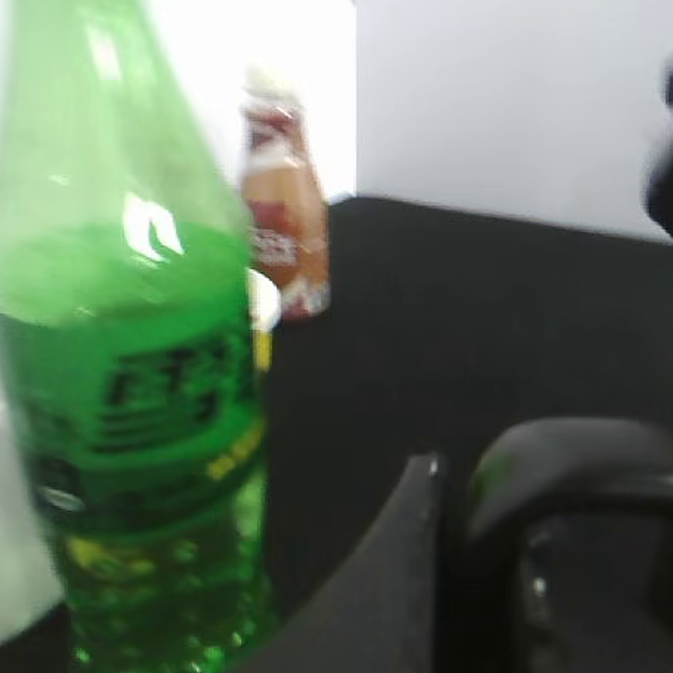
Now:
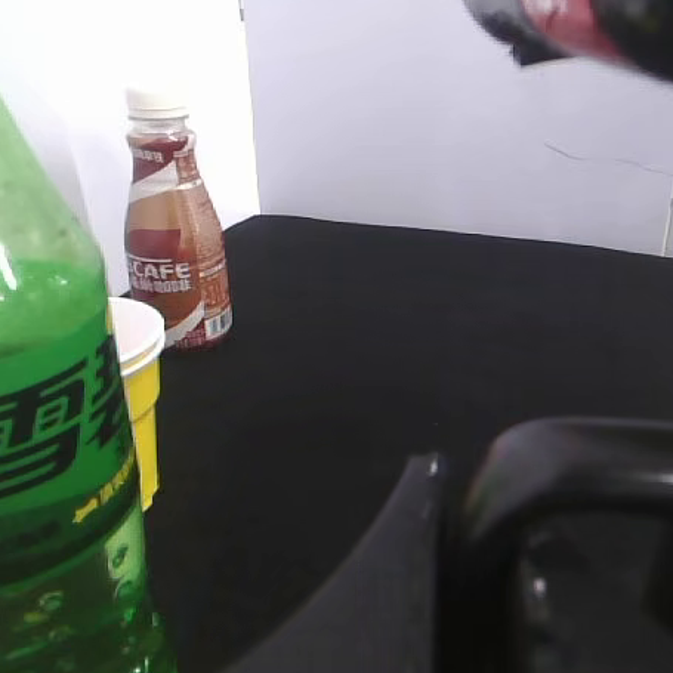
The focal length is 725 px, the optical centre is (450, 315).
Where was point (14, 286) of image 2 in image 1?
[175, 248]
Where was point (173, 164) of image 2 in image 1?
[285, 140]
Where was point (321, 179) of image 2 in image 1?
[417, 162]
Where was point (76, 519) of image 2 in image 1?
[210, 474]
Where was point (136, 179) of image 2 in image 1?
[251, 152]
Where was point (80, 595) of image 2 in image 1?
[208, 548]
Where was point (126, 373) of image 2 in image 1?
hidden
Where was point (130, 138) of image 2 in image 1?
[245, 110]
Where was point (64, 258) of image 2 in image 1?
[215, 224]
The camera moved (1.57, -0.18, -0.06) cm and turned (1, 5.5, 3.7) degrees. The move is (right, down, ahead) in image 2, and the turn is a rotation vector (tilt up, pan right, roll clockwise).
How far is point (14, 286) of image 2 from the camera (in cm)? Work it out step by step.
Same point in image 1: (175, 248)
Lens distortion: small
Without the rotation = (175, 248) rotated by (-1, -5.5, -3.7) degrees = (89, 279)
Disparity in x = 89 - 14 = 75 px
Pixels from centre = 89 - 450 = -361 px
Depth = (focal length × move right - pixels from centre × move ahead) / disparity = (725 × 1.57 - (-361) × (-0.06)) / 75 = (1138.25 - 21.66) / 75 = 1116.59 / 75 = 14.9 cm
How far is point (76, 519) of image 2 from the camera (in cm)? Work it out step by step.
Same point in image 1: (210, 474)
Lens distortion: small
Without the rotation = (210, 474) rotated by (-1, -5.5, -3.7) degrees = (141, 512)
Disparity in x = 141 - 76 = 65 px
Pixels from centre = 141 - 450 = -309 px
Depth = (focal length × move right - pixels from centre × move ahead) / disparity = (725 × 1.57 - (-309) × (-0.06)) / 65 = (1138.25 - 18.54) / 65 = 1119.71 / 65 = 17.2 cm
